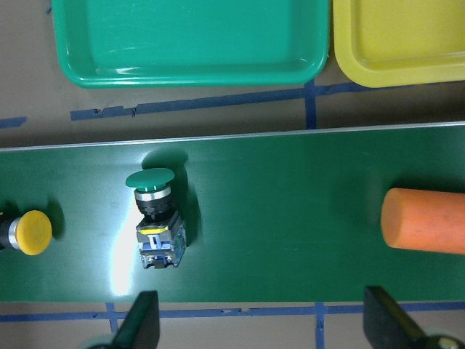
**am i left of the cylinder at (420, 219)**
Yes.

